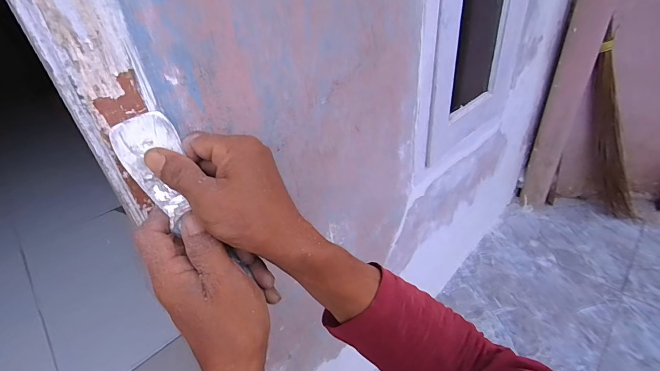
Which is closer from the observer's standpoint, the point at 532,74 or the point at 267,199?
the point at 267,199

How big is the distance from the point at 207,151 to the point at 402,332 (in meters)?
0.23

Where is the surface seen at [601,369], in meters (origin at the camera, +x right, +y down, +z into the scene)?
(0.651, 0.443, 0.788)

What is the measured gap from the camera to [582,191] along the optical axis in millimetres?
1275

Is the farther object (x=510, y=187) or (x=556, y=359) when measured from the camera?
(x=510, y=187)

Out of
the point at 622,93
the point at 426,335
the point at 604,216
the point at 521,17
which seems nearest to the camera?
the point at 426,335

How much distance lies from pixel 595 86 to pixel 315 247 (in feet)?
3.90

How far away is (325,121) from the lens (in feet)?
1.36

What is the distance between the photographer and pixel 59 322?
37.41 inches

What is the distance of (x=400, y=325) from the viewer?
0.30m

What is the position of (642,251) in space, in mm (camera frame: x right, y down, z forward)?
(1014, 215, 1070)

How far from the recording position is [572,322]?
0.89 metres

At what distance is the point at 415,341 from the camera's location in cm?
30.3

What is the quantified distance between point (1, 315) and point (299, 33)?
1.28 metres

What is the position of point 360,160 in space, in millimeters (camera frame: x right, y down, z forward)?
(47, -37, 501)

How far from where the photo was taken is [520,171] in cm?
120.0

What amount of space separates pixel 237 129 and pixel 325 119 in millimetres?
126

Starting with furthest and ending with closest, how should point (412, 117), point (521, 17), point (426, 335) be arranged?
point (521, 17)
point (412, 117)
point (426, 335)

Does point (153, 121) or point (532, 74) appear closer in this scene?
point (153, 121)

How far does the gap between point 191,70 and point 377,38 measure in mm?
251

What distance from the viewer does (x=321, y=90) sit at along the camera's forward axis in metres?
0.39

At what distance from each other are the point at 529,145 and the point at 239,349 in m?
1.21

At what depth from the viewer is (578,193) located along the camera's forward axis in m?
1.29
